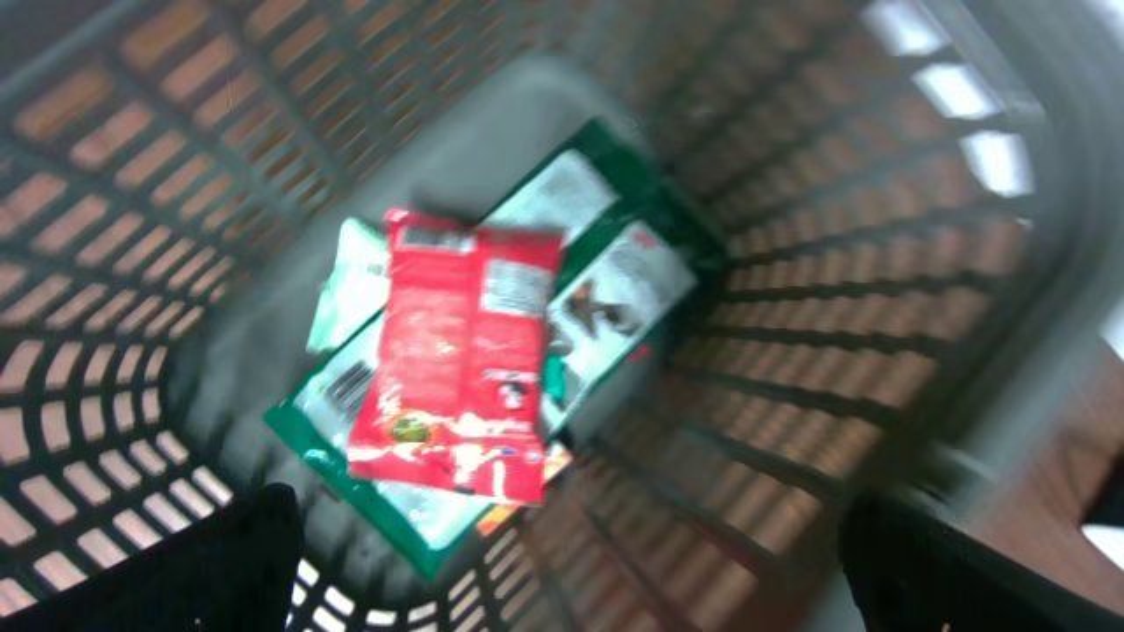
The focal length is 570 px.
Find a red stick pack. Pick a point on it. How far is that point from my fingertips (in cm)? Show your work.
Where the fingertips would meet: at (561, 519), depth ≈ 9.5 cm
Red stick pack: at (443, 432), depth ≈ 32.3 cm
Ahead = object depth - fingertip depth = 32.3 - 9.5 = 22.8 cm
Right of the fingertips ≈ -6.9 cm
Down from the fingertips ≈ 3.2 cm
Straight-line distance = sqrt(ahead^2 + right^2 + down^2) = sqrt(22.8^2 + (-6.9)^2 + 3.2^2) = 24.0 cm
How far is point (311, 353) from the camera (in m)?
0.373
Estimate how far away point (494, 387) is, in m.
0.327
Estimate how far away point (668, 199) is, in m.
0.410
